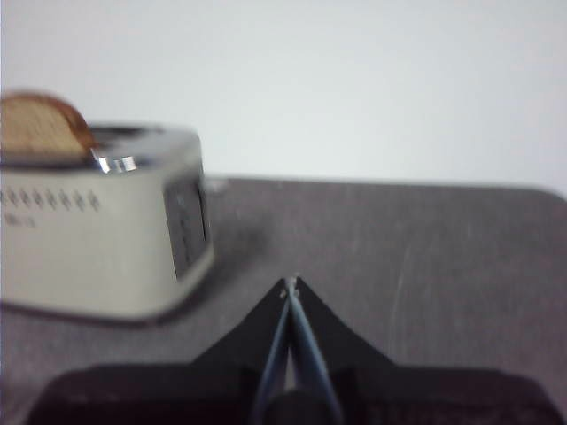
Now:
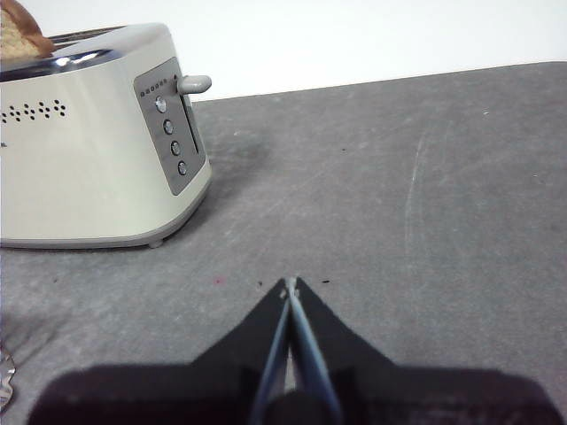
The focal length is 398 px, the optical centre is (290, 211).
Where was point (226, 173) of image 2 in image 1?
[225, 256]
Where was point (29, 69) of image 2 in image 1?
[73, 167]
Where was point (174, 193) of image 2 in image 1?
[179, 279]
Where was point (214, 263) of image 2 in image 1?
hidden
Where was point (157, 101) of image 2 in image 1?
[178, 197]
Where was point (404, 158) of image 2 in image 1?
[392, 264]
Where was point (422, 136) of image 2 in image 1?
[409, 245]
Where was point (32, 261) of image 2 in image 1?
[31, 326]
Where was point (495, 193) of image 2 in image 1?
[471, 314]
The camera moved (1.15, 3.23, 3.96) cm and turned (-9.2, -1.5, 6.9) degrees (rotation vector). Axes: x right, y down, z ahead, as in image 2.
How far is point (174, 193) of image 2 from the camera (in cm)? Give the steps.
In image 1: (179, 279)
Lens distortion: small
With the camera's turn undone = (179, 279) rotated by (9.2, 1.5, -6.9) degrees = (197, 226)
Disparity in y = 226 - 193 = 33 px
Pixels from centre = 226 - 211 = 15 px
Depth = (focal length · move down - pixels from centre · move ahead) / disparity = (398 · 3.23 - 15 · 3.96) / 33 = (1285.54 - 59.4) / 33 = 1226.14 / 33 = 37.2 cm
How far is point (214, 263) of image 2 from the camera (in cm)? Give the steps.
In image 1: hidden, so can't triangulate
Estimated depth ≈ 35.4 cm
